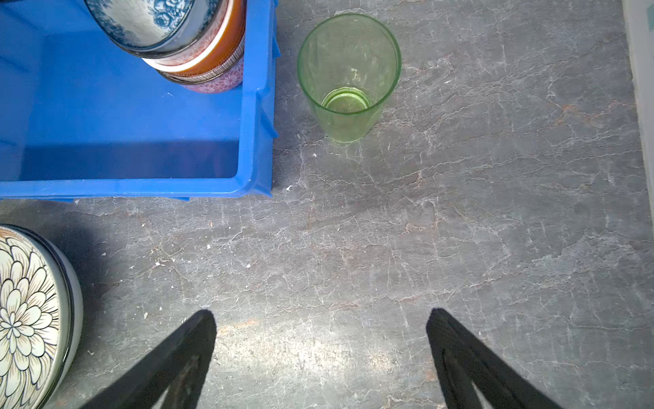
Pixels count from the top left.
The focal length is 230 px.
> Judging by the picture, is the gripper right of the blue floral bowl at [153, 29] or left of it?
Right
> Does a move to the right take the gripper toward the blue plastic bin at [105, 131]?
No
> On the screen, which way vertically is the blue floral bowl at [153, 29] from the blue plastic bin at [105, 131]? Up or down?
Up
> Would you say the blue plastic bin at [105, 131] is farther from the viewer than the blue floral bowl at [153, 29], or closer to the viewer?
Farther
